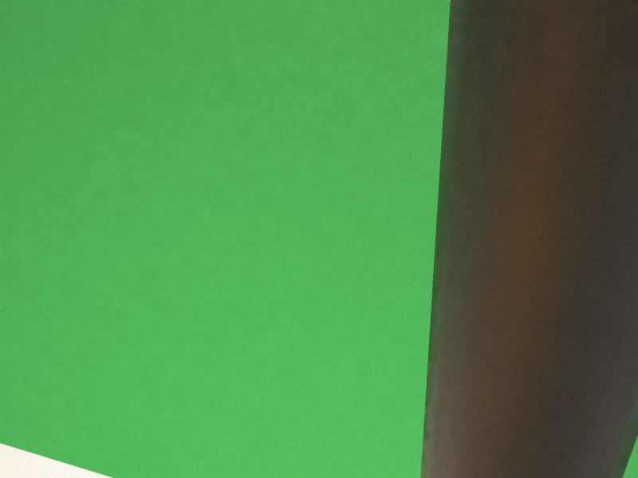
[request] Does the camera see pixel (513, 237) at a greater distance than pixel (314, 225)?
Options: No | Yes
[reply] No
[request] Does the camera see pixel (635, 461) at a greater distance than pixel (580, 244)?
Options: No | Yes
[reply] Yes
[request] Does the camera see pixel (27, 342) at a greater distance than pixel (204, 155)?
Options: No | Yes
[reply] No
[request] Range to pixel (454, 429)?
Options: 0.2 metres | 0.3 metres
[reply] 0.3 metres
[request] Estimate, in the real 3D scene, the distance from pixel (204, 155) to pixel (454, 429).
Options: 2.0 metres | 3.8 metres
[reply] 2.0 metres
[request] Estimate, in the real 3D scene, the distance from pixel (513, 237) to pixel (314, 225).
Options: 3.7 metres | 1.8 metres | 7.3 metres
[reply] 1.8 metres
